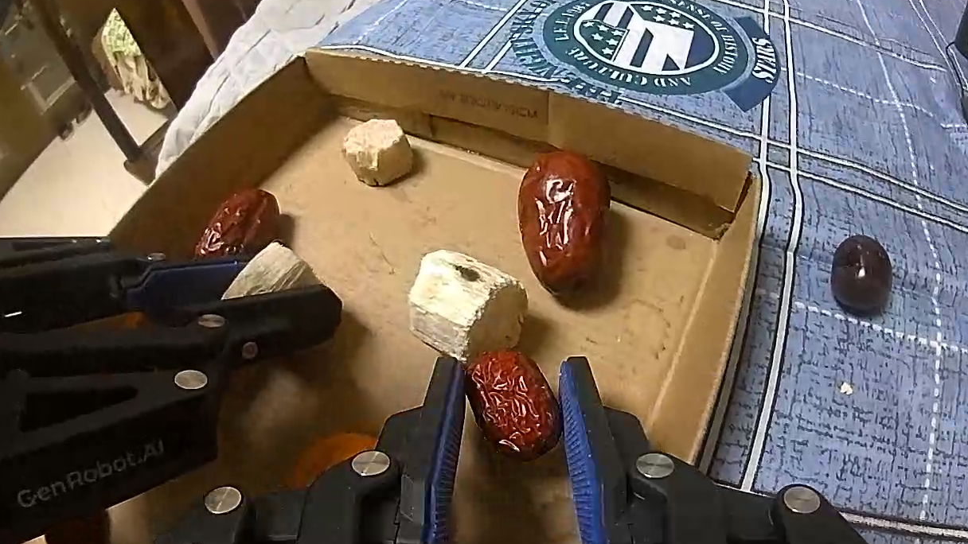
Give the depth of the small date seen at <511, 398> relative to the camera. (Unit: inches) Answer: The camera is 4.3 in from the small date seen at <511, 398>.
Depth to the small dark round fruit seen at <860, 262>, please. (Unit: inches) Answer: Looks like 5.2 in.
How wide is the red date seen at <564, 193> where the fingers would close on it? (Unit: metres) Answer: 0.027 m or so.
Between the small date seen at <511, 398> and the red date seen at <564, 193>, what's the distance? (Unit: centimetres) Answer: Just about 6.5 cm.
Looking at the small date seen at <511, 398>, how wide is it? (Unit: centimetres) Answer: Just about 1.9 cm.
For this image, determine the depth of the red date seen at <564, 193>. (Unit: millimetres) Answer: Estimated at 147 mm.
